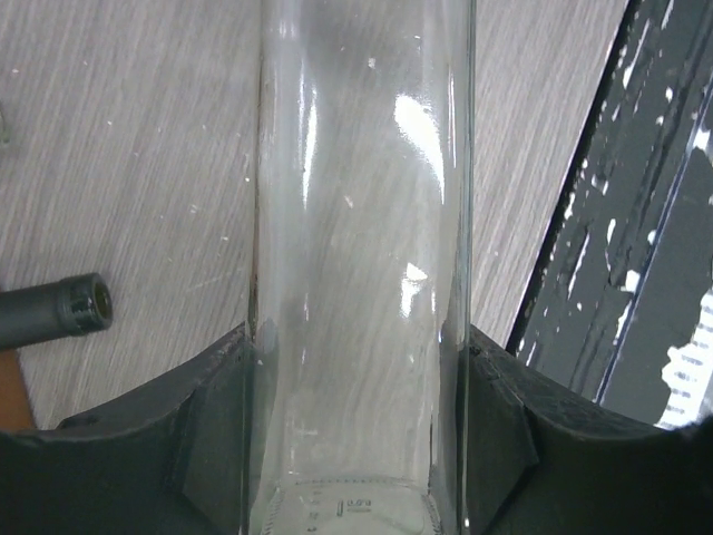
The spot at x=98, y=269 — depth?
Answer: 26.2 cm
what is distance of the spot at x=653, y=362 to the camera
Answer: 29.1 cm
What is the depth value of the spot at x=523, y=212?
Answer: 28.2 cm
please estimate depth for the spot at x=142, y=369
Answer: 26.7 cm
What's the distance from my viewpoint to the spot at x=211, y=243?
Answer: 26.7 cm
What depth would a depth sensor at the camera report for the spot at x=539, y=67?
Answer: 27.7 cm
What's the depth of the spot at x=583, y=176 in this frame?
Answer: 28.4 cm
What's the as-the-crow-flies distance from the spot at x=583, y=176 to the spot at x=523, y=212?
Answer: 4.3 cm
